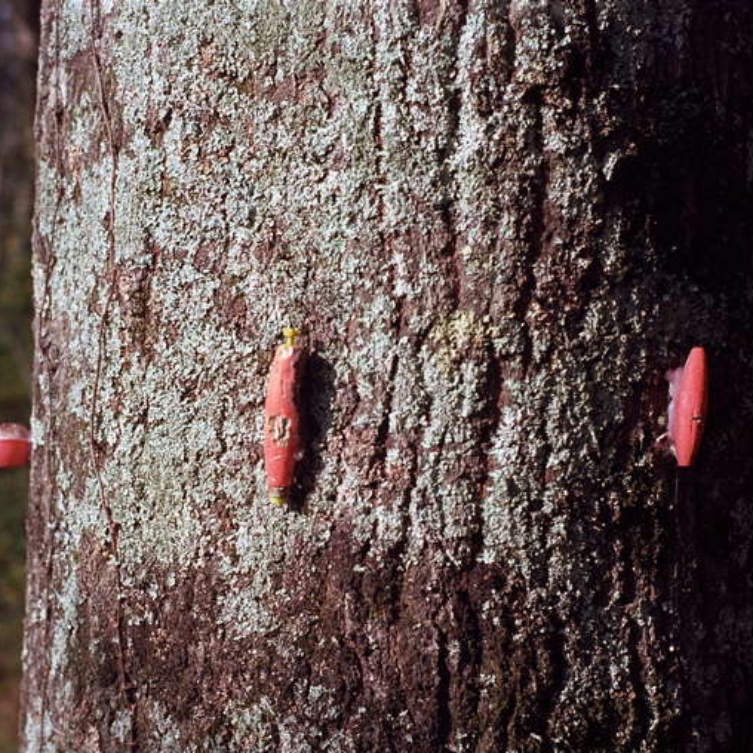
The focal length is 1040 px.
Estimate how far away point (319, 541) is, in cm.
51.9
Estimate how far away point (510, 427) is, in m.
0.502
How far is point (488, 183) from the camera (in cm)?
49.6
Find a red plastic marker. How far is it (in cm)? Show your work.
Position in the image: (282, 417)
Endpoints: (276, 503), (289, 329)
Span in the image = sqrt((289 - 276)^2 + (503 - 329)^2) = 174 px
Physical span: about 8.5 cm
Depth = focal length * physical span / span in the image = 1040 * 8.5 / 174 = 50.8 cm
